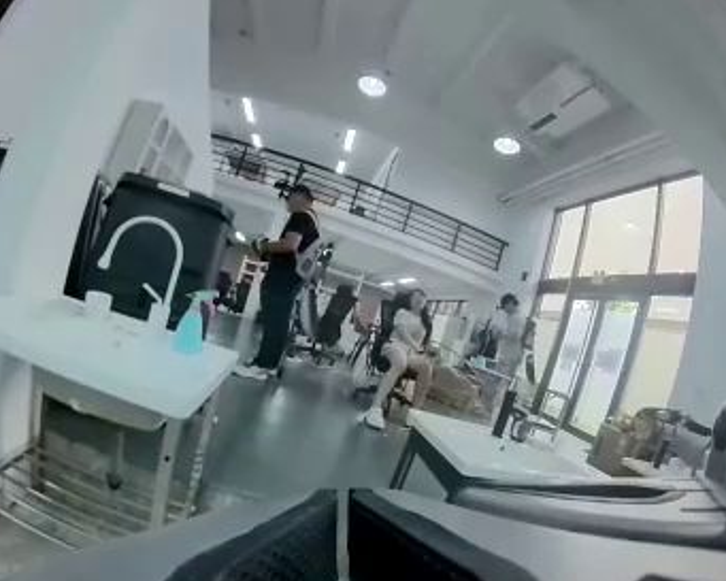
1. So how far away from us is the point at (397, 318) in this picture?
2994 mm
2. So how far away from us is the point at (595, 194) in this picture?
5564 mm
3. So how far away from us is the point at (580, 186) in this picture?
5623 mm
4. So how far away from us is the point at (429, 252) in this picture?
6862 mm
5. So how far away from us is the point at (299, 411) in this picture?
2054 mm
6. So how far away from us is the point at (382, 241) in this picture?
6688 mm
